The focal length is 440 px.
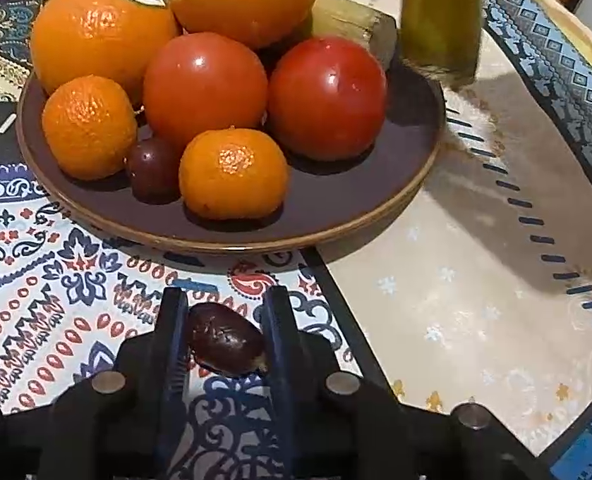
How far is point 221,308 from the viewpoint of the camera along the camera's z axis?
5.07 inches

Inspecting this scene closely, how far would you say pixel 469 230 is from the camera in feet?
0.559

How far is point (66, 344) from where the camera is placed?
0.117m

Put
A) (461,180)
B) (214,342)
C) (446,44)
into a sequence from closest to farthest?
(214,342) → (446,44) → (461,180)

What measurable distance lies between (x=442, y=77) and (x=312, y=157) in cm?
6.0

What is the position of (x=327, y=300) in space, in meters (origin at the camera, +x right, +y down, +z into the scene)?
(0.011, 0.021, 0.147)

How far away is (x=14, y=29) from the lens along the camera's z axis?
19.7 centimetres

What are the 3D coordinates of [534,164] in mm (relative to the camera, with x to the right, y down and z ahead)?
(125, -35, 198)

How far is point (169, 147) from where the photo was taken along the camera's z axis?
13.8 centimetres

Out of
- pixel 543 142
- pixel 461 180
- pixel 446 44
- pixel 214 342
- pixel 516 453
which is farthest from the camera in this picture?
pixel 543 142

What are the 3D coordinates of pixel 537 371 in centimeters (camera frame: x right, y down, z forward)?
(9.2, 5.1, 14.1)

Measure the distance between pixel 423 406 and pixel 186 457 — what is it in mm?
75

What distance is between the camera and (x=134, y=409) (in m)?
0.075

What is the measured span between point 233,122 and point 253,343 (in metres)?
0.074

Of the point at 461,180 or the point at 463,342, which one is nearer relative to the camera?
the point at 463,342

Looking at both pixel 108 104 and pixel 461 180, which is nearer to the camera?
pixel 108 104

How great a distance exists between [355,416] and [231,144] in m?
0.086

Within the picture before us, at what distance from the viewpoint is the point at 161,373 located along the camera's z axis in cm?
8.5

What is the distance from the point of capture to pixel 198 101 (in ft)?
0.447

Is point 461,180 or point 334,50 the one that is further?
point 461,180

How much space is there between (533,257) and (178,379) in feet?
0.494

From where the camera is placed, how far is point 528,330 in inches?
5.90

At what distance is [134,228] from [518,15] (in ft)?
0.894
